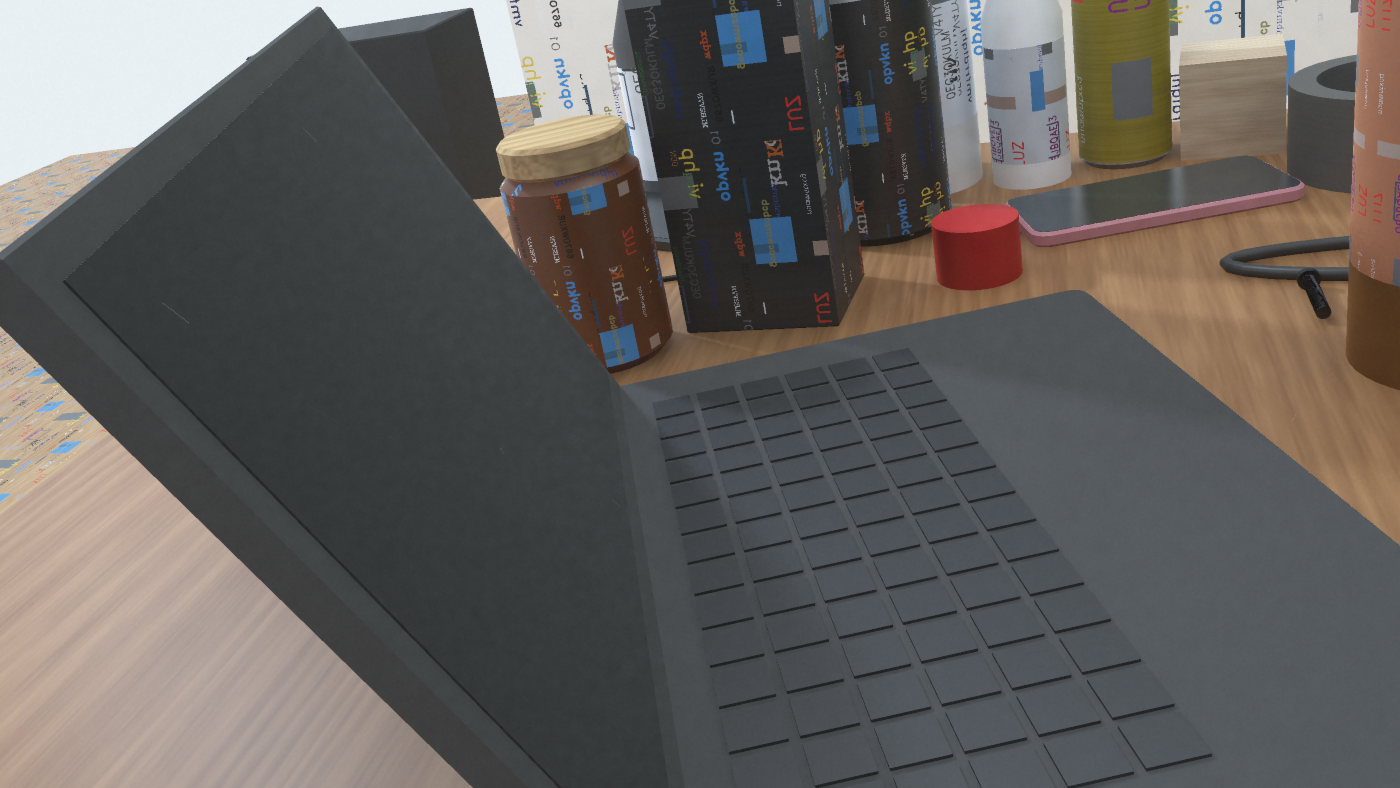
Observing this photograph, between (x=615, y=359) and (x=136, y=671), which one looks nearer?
(x=136, y=671)

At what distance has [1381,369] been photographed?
46.4 cm

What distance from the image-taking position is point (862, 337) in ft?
1.836

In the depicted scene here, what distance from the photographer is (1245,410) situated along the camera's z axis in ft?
1.532

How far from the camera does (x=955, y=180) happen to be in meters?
0.759

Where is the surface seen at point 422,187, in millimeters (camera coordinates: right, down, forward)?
(-99, -74, 453)

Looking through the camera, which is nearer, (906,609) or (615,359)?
(906,609)

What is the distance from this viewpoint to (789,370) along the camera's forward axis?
54.2 centimetres

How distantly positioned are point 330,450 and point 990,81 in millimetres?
568

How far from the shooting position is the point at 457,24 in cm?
319.1

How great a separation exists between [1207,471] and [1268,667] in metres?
0.101

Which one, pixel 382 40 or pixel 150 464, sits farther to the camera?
pixel 382 40

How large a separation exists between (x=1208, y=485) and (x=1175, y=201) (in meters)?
0.295

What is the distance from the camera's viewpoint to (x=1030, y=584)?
0.372 metres

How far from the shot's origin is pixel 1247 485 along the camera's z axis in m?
0.400

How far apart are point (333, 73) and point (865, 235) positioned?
33.6 centimetres

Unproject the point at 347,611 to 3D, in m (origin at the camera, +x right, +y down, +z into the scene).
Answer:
(-0.062, 0.038, 0.223)
